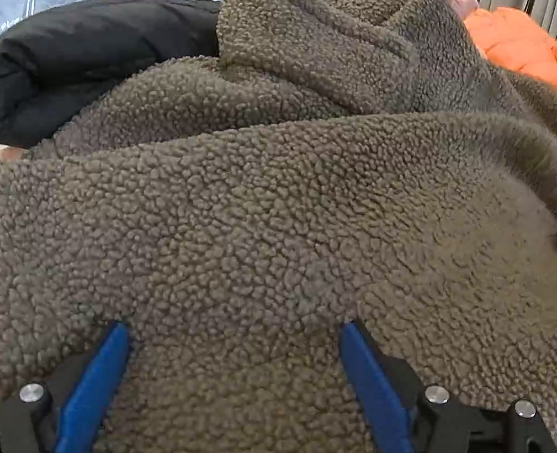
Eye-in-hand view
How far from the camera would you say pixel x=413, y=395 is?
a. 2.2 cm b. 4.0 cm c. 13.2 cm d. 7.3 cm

d

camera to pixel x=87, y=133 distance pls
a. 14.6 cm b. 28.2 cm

a

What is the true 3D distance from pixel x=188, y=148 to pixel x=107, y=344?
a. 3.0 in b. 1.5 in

a

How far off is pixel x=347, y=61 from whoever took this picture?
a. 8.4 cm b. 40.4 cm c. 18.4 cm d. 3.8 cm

c

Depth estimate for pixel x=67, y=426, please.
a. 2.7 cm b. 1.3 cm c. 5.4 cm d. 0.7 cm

c

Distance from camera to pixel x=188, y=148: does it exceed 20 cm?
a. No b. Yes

a

